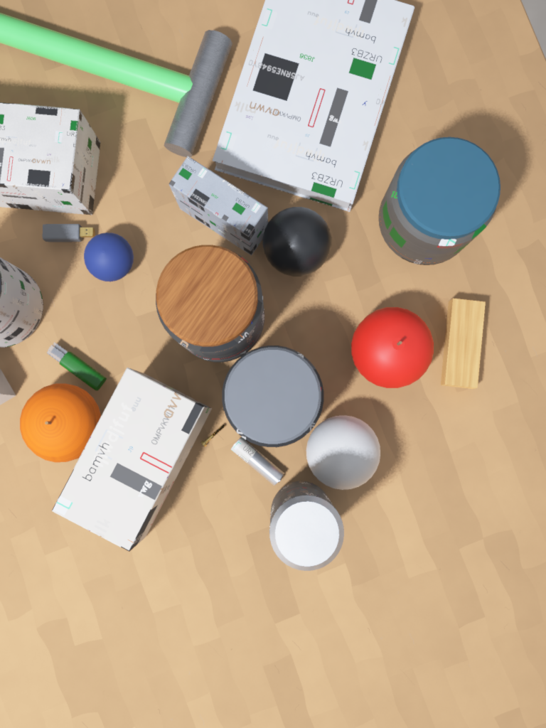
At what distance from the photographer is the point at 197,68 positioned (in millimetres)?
664

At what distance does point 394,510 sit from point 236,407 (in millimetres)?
188

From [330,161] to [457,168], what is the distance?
124 millimetres

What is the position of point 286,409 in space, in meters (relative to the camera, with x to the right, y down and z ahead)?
(0.010, 0.035, 0.571)

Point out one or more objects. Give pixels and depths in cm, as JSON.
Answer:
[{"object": "ball", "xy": [108, 257], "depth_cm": 63.5}, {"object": "box", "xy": [131, 459], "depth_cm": 59.1}]

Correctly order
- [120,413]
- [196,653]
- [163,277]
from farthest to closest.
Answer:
[196,653]
[120,413]
[163,277]

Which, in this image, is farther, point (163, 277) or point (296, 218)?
point (296, 218)

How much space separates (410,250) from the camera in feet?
2.085

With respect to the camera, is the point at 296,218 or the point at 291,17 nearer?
the point at 296,218

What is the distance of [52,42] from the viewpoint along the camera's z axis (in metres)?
0.666

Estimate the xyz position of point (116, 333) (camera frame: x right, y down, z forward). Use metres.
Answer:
(-0.141, -0.027, 0.672)

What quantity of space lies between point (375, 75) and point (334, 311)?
212mm

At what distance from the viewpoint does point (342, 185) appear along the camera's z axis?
655 mm

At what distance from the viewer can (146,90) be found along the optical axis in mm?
674

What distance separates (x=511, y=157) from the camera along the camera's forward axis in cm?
68.3

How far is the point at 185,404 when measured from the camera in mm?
594

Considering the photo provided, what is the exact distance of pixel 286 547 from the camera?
52.5 centimetres

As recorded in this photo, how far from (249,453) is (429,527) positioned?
0.172 metres
